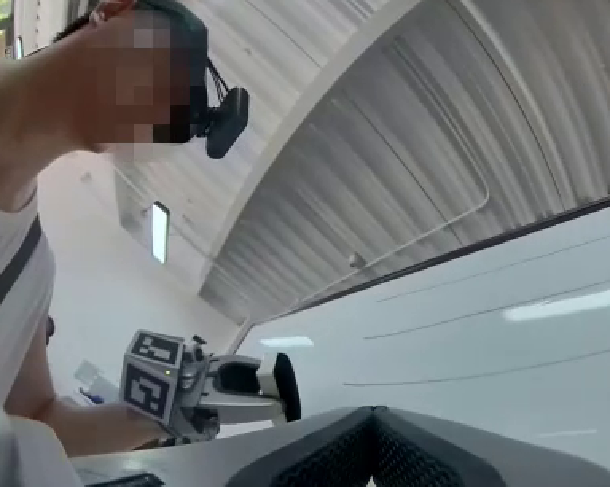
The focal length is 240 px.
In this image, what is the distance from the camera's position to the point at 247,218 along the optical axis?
2508 mm

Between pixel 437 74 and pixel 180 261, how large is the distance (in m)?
3.85

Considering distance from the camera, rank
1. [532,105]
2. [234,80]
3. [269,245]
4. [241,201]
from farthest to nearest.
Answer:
[269,245]
[241,201]
[234,80]
[532,105]

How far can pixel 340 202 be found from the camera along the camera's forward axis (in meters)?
1.88

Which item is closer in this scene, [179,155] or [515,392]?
[515,392]

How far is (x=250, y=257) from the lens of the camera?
9.523ft

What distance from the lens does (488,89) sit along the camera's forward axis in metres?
0.96

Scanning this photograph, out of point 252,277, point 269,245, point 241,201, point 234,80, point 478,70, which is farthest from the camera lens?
point 252,277

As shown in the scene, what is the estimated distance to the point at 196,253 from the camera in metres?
3.33

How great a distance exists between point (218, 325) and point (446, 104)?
403.9 centimetres

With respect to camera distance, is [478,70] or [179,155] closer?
[478,70]

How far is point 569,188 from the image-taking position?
0.91 meters

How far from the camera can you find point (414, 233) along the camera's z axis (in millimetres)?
1697

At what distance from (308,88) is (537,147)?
52.87 inches

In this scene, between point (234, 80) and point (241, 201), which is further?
point (241, 201)

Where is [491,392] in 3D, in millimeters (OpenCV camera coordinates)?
(163, 135, 148)

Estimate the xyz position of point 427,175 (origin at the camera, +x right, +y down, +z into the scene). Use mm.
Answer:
(763, -465, 1417)

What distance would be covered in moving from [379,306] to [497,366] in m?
0.24

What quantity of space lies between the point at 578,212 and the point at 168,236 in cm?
320.0

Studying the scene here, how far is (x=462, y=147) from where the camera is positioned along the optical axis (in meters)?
1.20

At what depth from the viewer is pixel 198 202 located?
2737mm

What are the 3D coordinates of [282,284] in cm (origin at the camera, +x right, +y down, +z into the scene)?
(-27.8, 48.4, 296.2)

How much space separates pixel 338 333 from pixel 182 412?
11.33 inches
